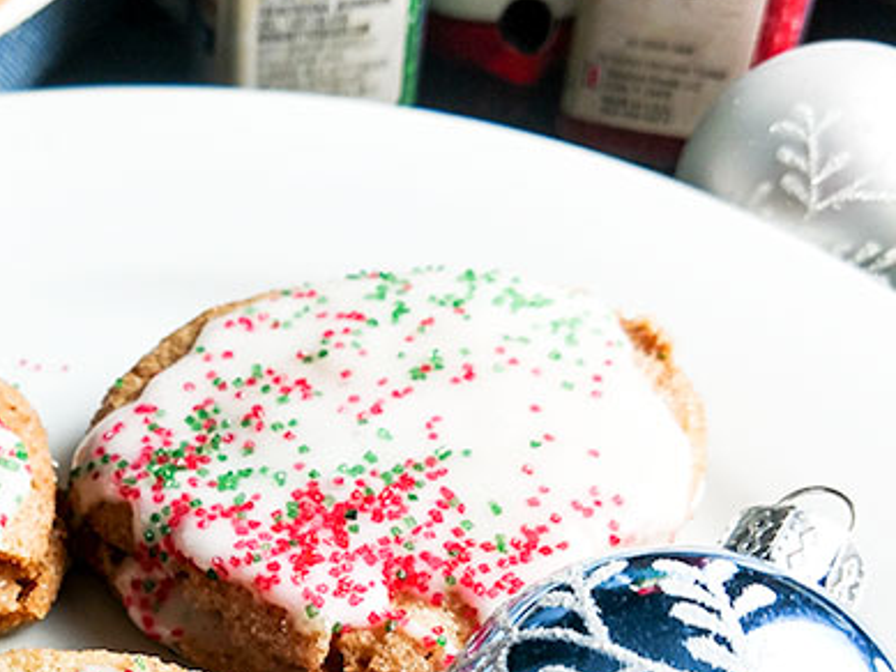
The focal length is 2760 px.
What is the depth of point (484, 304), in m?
0.301
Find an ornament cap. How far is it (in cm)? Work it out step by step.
Location: (805, 539)
Edge pixels: (742, 512), (862, 567)
Apparent size = √((862 − 742)² + (567 − 512)²) = 132 px
Actual size ≈ 1.2 cm
Depth = focal length × actual size / apparent size = 2760 × 1.2 / 132 = 25.1 cm
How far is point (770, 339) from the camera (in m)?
0.312
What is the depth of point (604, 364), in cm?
29.4
